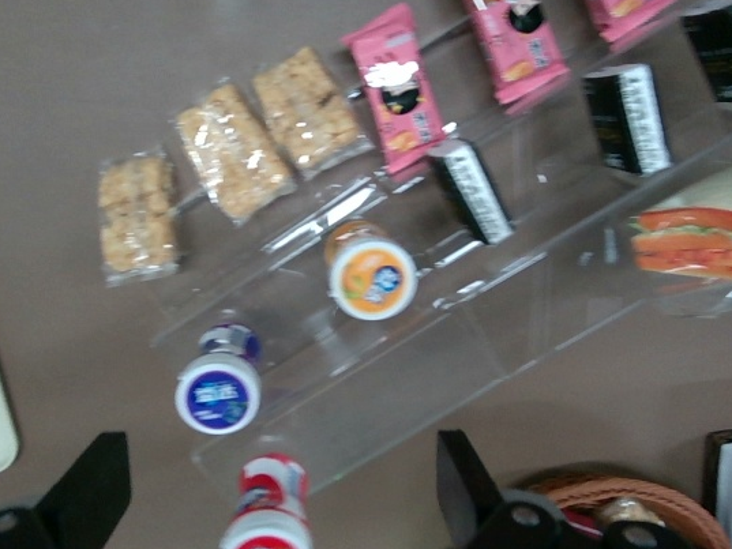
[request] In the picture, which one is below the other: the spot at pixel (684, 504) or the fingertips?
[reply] the spot at pixel (684, 504)
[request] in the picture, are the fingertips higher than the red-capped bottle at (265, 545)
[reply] yes
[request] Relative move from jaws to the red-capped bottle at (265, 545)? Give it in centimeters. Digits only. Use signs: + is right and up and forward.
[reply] [-2.5, -14.2, +14.4]
